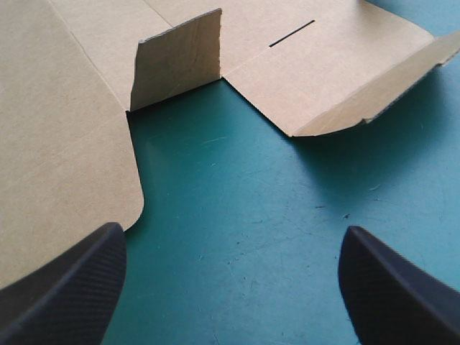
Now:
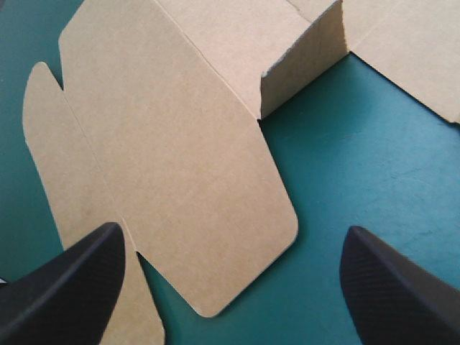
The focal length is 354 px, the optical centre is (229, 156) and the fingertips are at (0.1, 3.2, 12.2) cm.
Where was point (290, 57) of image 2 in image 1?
[169, 40]
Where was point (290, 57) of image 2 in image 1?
[169, 39]
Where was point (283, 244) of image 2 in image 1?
[123, 226]
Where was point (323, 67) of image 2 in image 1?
[197, 80]
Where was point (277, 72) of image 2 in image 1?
[155, 49]
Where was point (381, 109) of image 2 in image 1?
[238, 124]
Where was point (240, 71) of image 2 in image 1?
[120, 71]
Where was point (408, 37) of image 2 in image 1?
[268, 74]
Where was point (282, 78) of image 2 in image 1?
[159, 63]
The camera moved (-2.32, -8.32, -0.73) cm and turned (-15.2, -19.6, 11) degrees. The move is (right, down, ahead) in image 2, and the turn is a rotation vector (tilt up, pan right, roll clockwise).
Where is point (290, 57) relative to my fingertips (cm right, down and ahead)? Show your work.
Match in image 1: (169, 40)
Lens distortion: small
With the camera's turn undone = (169, 40) rotated by (15.2, 19.6, -11) degrees = (258, -71)
Shift in y = -71 - 57 = -128 px
Pixels from centre = -71 - 156 = -227 px
Depth = (focal length · move down - pixels from centre · move ahead) / shift = (354 · (-8.32) - (-227) · (-0.73)) / (-128) = (-2945.28 - 165.71) / (-128) = -3110.99 / (-128) = 24.3 cm
Right of the camera = (x - centre x) · depth / focal length = (290 - 229) · 24.3 / 354 = 4.2 cm
Down from the camera = (y - centre y) · depth / focal length = (57 - 156) · 24.3 / 354 = -6.8 cm
From the fingertips = (right, down, depth) - fingertips = (4.2, -6.8, 24.3) - (0.1, 3.2, 12.2) = (4.1, -10.0, 12.1) cm
Between the fingers? no
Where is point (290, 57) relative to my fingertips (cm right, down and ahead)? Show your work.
Match in image 1: (169, 39)
Lens distortion: small
With the camera's turn undone = (169, 39) rotated by (15.2, 19.6, -11) degrees = (257, -72)
Shift in y = -72 - 57 = -129 px
Pixels from centre = -72 - 156 = -228 px
Depth = (focal length · move down - pixels from centre · move ahead) / shift = (354 · (-8.32) - (-228) · (-0.73)) / (-129) = (-2945.28 - 166.44) / (-129) = -3111.72 / (-129) = 24.1 cm
Right of the camera = (x - centre x) · depth / focal length = (290 - 229) · 24.1 / 354 = 4.2 cm
Down from the camera = (y - centre y) · depth / focal length = (57 - 156) · 24.1 / 354 = -6.7 cm
From the fingertips = (right, down, depth) - fingertips = (4.2, -6.7, 24.1) - (0.1, 3.2, 12.2) = (4.1, -9.9, 11.9) cm
Between the fingers? no
